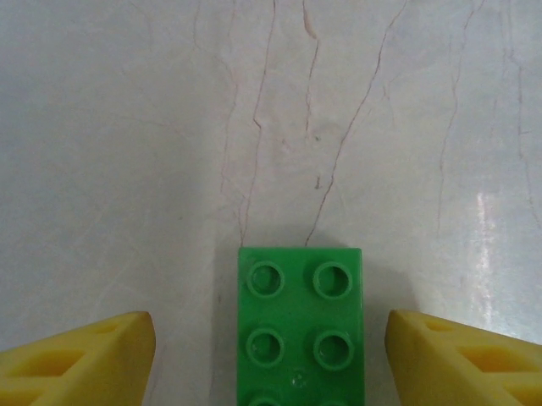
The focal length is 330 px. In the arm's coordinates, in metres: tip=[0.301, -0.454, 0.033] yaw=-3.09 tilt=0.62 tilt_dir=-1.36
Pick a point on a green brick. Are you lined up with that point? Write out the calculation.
Green brick: pixel (301, 325)
Where the gripper would land, going straight down: (269, 329)
Gap right in the picture: about 0.009 m
Gap up in the picture: about 0.004 m
Picture right, in the arm's axes = (cos(yaw), sin(yaw)) = (cos(-3.09), sin(-3.09)) = (-0.999, -0.052)
Picture up, in the arm's axes = (-sin(yaw), cos(yaw)) = (0.052, -0.999)
Move = gap right * picture right + gap up * picture up = 0.009 * (-0.999, -0.052) + 0.004 * (0.052, -0.999) = (-0.009, -0.004) m
New position = tip + move = (0.301, -0.454) + (-0.009, -0.004) = (0.292, -0.458) m
Distance to move = sqrt((-0.009)^2 + (-0.004)^2) = 0.010 m
Lined up (within 0.02 m)? 0.010 < 0.02, so yes
